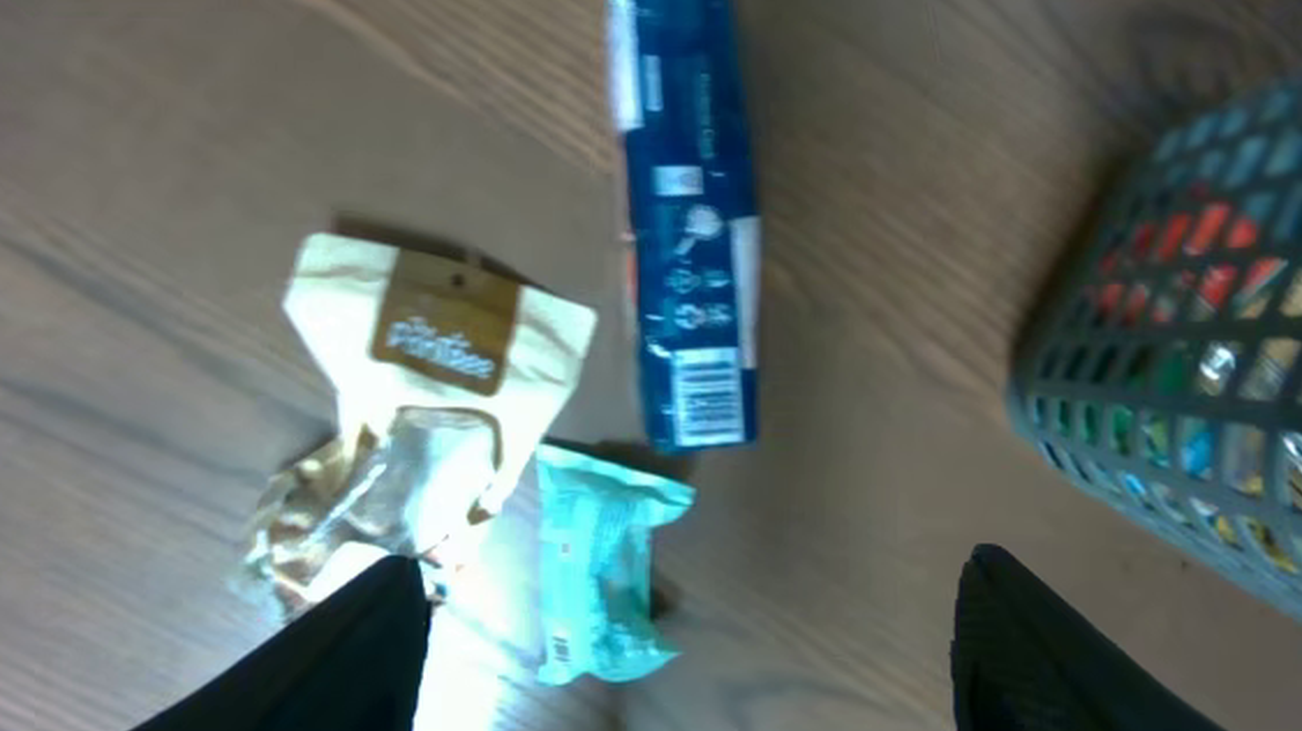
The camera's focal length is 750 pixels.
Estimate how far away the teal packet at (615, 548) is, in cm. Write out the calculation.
Physical span ~ 11.2 cm
Endpoints: (614, 465), (617, 680)
Apparent span = sqrt((617 - 614)**2 + (680 - 465)**2) = 215 px
Distance from the camera = focal length * physical span / apparent span = 750 * 11.2 / 215 = 39.1 cm
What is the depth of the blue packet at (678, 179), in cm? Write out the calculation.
Physical span ~ 6.1 cm
Endpoints: (626, 185), (751, 173)
Apparent span = sqrt((751 - 626)**2 + (185 - 173)**2) = 126 px
Distance from the camera = focal length * physical span / apparent span = 750 * 6.1 / 126 = 36.3 cm
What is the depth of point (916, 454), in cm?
44.8
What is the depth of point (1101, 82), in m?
0.46
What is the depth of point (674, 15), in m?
0.36
